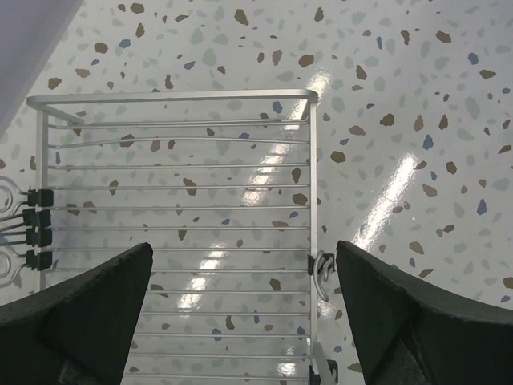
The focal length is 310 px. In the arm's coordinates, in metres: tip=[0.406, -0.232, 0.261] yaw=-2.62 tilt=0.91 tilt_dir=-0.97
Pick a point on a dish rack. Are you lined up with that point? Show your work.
Dish rack: pixel (228, 224)
Where the gripper would land if lowered vertically: (270, 227)
Error right in the image ≈ -0.051 m
Error up in the image ≈ 0.003 m
Image right, in the arm's axes = (cos(yaw), sin(yaw)) = (cos(-2.62), sin(-2.62)) = (-0.867, -0.498)
Image up, in the arm's axes = (-sin(yaw), cos(yaw)) = (0.498, -0.867)
Move = error right · image right + error up · image up = -0.051 · (-0.867, -0.498) + 0.003 · (0.498, -0.867) = (0.046, 0.023) m
Target = tip + move = (0.406, -0.232) + (0.046, 0.023) = (0.452, -0.209) m
Distance to move = √(0.046² + 0.023²) = 0.051 m
Lined up (within 0.02 m)? 0.051 ≥ 0.02, so no
